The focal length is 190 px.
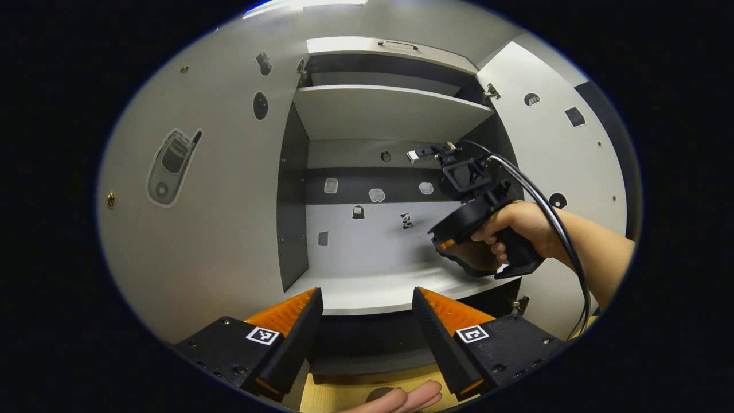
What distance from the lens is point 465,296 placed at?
24.0 centimetres

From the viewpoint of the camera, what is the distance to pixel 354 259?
1.648 ft

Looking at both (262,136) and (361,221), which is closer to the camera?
(262,136)

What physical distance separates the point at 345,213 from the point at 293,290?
0.281 m

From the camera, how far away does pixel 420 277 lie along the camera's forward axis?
36.7cm

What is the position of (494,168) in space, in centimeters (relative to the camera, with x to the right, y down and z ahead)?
(32.6, -11.9, 37.5)

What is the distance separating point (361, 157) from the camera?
526mm

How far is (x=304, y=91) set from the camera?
288 mm

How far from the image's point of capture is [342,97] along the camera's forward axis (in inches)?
12.71

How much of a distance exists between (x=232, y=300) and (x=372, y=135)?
54.6 cm

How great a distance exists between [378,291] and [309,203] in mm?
326

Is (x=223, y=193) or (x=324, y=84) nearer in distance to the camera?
(x=223, y=193)

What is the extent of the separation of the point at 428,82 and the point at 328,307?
686 mm

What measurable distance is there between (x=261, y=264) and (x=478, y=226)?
0.910 ft

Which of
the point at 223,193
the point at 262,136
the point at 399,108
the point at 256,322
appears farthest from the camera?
the point at 399,108

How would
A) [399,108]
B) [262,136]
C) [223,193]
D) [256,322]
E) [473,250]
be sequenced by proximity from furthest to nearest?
[399,108], [473,250], [262,136], [223,193], [256,322]

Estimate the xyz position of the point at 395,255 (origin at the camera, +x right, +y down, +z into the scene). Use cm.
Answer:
(8.7, 15.0, 51.4)

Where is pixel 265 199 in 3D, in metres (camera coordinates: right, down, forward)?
(-0.122, -0.015, 0.199)

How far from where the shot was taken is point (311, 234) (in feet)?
1.628

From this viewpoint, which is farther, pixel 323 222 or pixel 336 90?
pixel 323 222

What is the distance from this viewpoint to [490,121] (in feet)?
1.144

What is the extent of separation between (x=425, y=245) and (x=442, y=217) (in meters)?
0.114

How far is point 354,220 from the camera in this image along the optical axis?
510 millimetres
